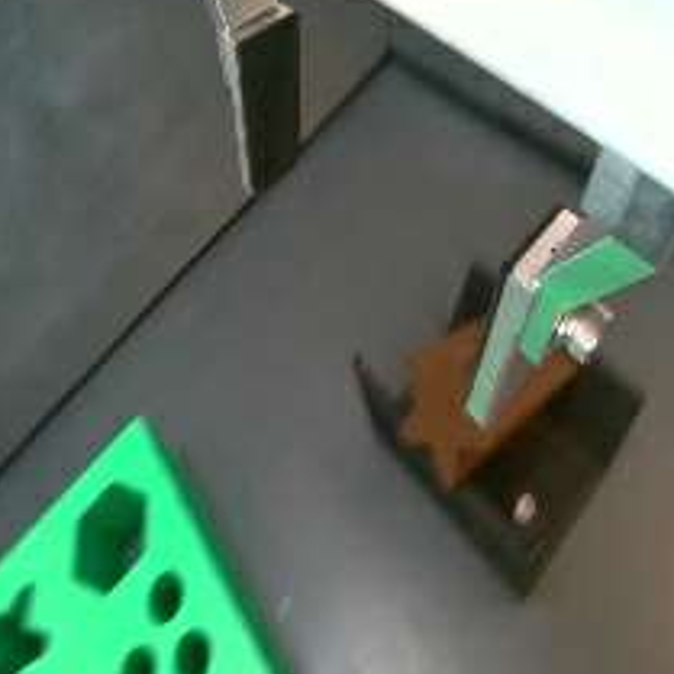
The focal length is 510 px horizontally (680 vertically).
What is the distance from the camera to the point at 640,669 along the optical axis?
25.3 centimetres

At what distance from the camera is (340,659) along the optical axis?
289mm

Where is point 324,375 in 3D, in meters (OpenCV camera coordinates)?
(-0.009, 0.022, 0.372)

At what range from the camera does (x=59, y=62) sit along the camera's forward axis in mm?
404

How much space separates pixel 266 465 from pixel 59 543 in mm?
134

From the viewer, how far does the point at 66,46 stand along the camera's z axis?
0.41 m

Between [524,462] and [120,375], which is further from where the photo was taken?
[120,375]

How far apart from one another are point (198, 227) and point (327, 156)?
0.13m

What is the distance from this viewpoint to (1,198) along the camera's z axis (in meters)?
0.39

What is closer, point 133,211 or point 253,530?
point 253,530

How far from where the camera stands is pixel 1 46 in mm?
391

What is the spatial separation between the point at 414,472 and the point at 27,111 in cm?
36.1

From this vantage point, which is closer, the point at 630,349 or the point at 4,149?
the point at 630,349

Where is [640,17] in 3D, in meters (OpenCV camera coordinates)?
(0.038, -0.030, 0.064)

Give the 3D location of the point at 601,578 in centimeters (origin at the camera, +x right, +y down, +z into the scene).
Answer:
(14.7, 10.1, 27.5)

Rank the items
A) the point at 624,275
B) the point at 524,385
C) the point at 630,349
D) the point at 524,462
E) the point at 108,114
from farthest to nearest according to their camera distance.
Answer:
1. the point at 108,114
2. the point at 630,349
3. the point at 524,462
4. the point at 524,385
5. the point at 624,275

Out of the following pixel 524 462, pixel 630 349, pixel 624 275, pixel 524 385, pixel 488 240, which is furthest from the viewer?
pixel 488 240

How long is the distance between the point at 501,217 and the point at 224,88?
0.25 meters

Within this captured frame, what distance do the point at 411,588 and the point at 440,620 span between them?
21mm

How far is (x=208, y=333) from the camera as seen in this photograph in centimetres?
41.4

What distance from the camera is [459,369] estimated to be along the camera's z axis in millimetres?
232

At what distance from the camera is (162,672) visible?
0.850 ft

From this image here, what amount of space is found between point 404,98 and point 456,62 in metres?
0.05
